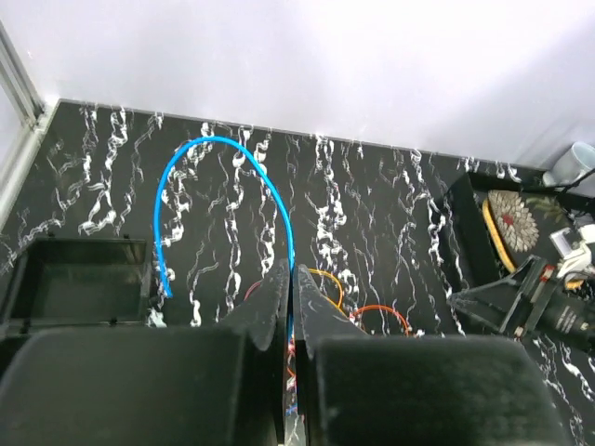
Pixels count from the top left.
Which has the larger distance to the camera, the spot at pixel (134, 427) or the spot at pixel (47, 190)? The spot at pixel (47, 190) lies farther out.
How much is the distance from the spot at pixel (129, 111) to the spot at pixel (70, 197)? The distance is about 21.3 centimetres.
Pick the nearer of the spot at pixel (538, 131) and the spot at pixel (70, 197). That's the spot at pixel (70, 197).
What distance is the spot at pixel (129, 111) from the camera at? Depth: 68.5 centimetres.
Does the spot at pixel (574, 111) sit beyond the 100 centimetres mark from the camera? no
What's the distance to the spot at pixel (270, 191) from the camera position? Maybe 66.1 centimetres.
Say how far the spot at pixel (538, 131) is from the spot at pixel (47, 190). They're about 95.8 centimetres apart.
